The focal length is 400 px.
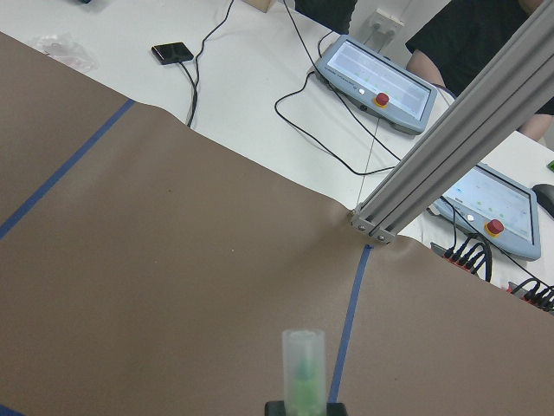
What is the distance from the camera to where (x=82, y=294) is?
417 mm

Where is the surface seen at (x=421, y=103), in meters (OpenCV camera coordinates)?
(0.363, -0.266, 1.006)

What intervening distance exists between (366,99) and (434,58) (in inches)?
21.35

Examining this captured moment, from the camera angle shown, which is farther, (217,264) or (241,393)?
(217,264)

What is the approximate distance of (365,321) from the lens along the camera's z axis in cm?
51.3

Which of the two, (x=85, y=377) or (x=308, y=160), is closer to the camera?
(x=85, y=377)

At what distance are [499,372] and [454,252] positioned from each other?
0.932ft

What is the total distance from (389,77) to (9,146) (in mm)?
855

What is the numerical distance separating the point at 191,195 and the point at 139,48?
1.468 ft

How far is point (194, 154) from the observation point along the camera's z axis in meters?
0.568

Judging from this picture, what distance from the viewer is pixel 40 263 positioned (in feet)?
1.379

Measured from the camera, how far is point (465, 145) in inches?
17.45

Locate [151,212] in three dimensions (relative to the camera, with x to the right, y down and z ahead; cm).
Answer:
(-15.5, 0.4, 49.6)

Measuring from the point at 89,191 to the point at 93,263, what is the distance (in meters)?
0.096

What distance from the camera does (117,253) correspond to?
45.3 centimetres

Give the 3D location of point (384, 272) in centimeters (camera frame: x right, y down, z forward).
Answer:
(15.2, 8.8, 56.5)

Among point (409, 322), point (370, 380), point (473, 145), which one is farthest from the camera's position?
point (409, 322)

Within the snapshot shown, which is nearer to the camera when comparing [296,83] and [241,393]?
[241,393]

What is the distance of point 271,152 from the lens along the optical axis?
77.8 cm

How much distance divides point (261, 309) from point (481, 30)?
3.981 feet

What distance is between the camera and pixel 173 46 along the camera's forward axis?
83.2 cm

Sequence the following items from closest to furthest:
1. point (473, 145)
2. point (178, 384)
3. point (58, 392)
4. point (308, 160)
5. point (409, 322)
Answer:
point (58, 392) → point (178, 384) → point (473, 145) → point (409, 322) → point (308, 160)

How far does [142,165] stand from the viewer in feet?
1.738
